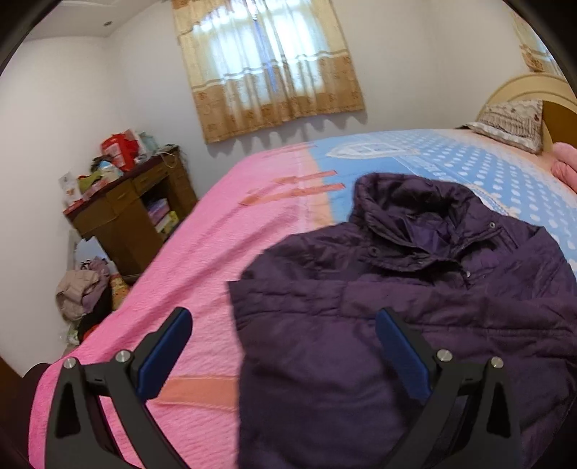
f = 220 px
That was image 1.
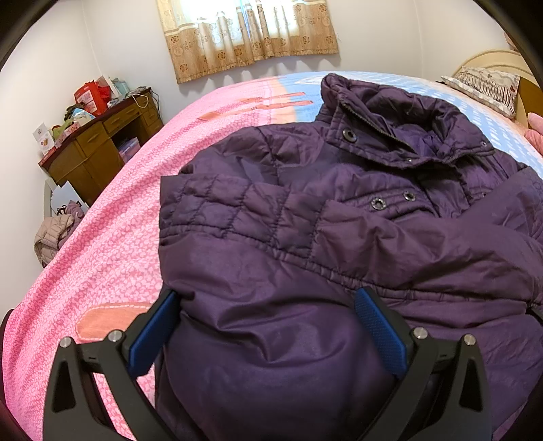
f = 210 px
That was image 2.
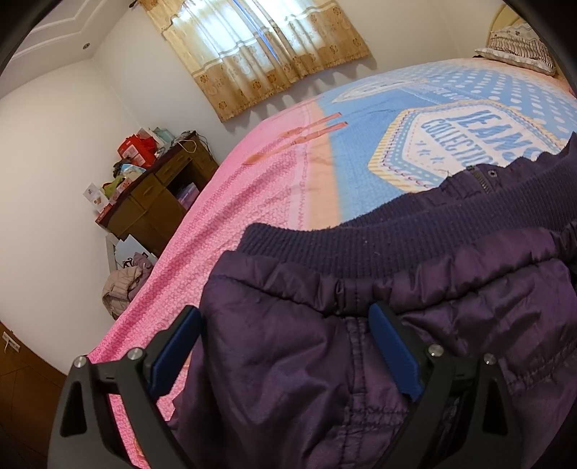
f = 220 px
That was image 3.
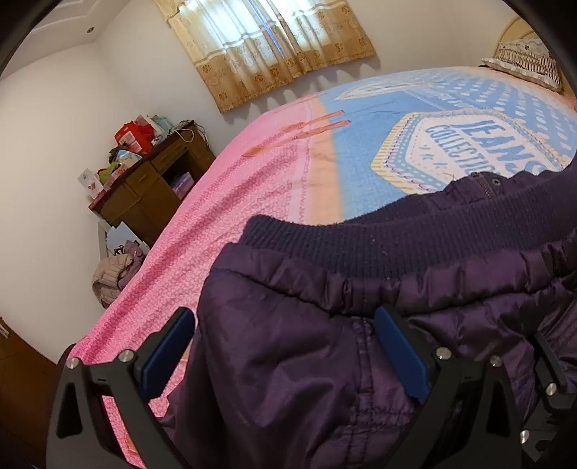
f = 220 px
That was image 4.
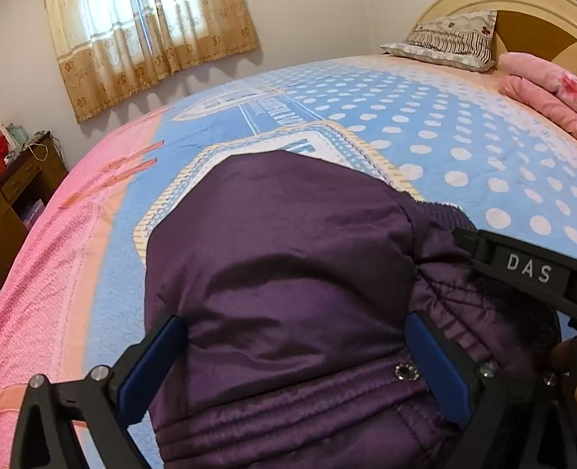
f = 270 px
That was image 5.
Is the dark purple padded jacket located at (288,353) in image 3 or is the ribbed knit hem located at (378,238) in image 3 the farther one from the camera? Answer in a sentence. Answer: The ribbed knit hem is further away.
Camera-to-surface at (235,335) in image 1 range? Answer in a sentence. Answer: It's 233 millimeters away.
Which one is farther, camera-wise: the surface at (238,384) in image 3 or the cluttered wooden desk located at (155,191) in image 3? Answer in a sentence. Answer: The cluttered wooden desk located at (155,191) in image 3 lies farther out.
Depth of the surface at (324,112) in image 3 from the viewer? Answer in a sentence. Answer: It's about 587 millimeters away.
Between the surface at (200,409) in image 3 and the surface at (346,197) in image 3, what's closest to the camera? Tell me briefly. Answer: the surface at (200,409) in image 3
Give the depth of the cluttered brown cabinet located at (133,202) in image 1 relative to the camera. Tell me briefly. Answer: 1257 millimeters or so.
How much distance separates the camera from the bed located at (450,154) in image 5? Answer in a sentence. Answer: The depth is 360 millimeters.
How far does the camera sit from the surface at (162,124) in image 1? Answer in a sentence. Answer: Its depth is about 1734 millimeters.
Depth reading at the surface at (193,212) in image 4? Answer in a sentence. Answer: The surface at (193,212) in image 4 sits about 395 millimeters away.
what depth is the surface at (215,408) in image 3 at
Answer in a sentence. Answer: I'd estimate 93 millimeters.
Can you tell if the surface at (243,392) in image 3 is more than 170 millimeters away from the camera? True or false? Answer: false
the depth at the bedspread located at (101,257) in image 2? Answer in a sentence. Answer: It's roughly 177 millimeters from the lens.
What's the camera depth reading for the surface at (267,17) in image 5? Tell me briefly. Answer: Estimated at 1467 millimeters.
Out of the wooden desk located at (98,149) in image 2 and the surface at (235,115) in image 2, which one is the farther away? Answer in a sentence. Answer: I think the wooden desk located at (98,149) in image 2.
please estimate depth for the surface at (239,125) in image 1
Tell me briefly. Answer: Somewhere near 1718 millimeters.
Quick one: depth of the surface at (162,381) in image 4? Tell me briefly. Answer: Close to 66 millimeters.
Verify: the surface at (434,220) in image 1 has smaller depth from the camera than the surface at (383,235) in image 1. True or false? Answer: false
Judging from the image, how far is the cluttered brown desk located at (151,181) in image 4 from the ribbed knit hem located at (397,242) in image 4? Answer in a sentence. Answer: My estimate is 1621 millimeters.
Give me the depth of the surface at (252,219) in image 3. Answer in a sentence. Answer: The depth is 300 millimeters.
